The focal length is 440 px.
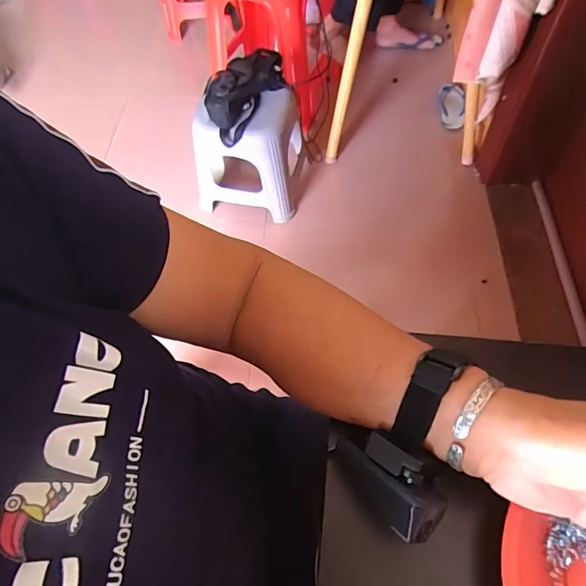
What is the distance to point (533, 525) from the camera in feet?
0.91

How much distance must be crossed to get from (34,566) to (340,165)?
1.47 m

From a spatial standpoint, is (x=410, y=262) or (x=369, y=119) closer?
(x=410, y=262)

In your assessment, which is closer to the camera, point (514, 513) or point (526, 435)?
point (526, 435)

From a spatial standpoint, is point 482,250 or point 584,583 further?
point 482,250

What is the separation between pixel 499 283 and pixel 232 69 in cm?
96.2

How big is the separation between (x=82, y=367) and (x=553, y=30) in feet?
4.19

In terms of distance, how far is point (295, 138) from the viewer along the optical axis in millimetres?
1462

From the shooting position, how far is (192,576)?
0.41m

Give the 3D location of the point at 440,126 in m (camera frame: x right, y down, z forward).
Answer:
(0.563, -0.635, 1.672)

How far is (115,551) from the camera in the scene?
21.6cm

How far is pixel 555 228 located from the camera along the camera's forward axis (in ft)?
4.34

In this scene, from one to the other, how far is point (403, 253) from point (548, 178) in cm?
49.0

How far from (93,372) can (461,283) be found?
127.6cm

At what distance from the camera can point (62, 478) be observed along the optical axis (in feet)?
0.70

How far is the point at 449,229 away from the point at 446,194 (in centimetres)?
13.0

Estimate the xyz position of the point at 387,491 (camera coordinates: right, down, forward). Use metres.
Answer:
(0.054, 0.114, 0.252)

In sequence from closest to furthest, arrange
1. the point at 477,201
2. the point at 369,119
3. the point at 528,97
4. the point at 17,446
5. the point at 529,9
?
the point at 17,446 → the point at 529,9 → the point at 528,97 → the point at 477,201 → the point at 369,119

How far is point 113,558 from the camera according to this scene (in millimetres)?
215

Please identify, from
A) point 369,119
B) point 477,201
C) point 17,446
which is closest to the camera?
point 17,446

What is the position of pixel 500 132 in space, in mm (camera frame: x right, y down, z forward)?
(637, -492, 1349)

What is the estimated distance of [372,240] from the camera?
4.690ft

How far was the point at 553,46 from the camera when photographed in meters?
1.08
